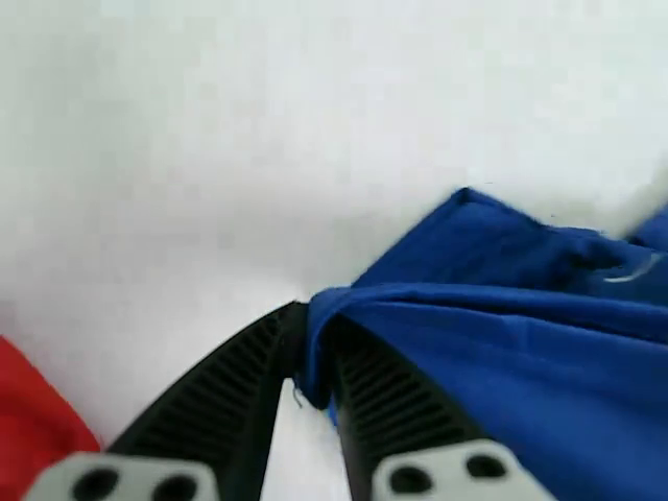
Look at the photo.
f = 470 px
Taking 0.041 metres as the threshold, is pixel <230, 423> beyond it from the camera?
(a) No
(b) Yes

b

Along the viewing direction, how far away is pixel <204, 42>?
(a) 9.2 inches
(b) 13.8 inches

a

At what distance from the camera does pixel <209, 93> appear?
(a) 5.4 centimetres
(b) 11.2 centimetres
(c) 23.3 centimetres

c

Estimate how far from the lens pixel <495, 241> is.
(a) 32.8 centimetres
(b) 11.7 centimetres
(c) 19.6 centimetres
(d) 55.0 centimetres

c

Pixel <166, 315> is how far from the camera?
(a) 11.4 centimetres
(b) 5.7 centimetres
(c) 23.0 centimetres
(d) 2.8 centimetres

c

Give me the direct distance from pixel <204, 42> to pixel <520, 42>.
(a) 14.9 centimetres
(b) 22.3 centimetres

a

